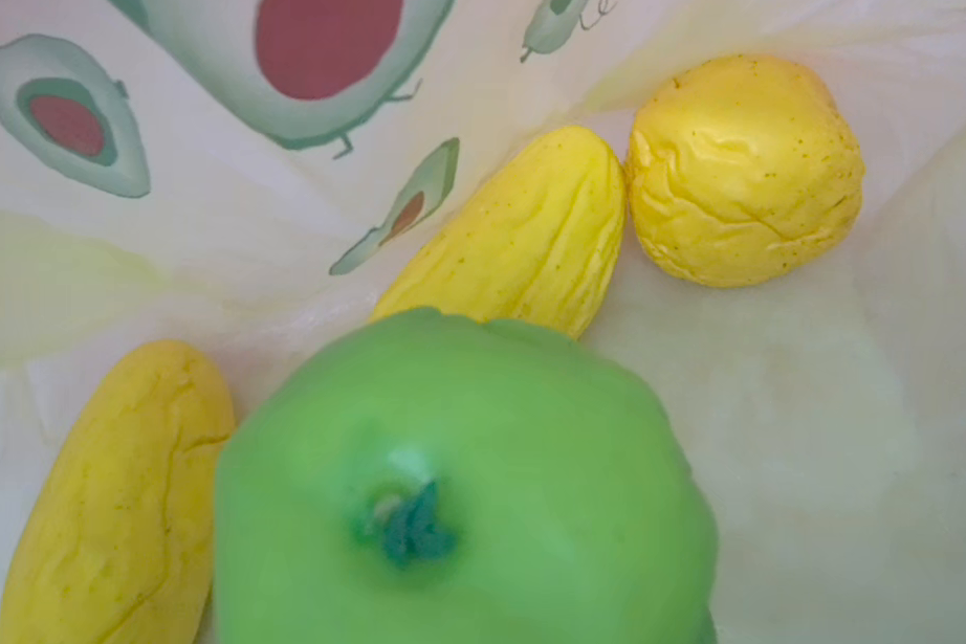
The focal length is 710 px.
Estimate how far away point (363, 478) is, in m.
0.08
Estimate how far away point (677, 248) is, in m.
0.21
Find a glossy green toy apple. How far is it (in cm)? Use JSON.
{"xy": [460, 584], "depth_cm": 7.1}
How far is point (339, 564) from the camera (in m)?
0.07
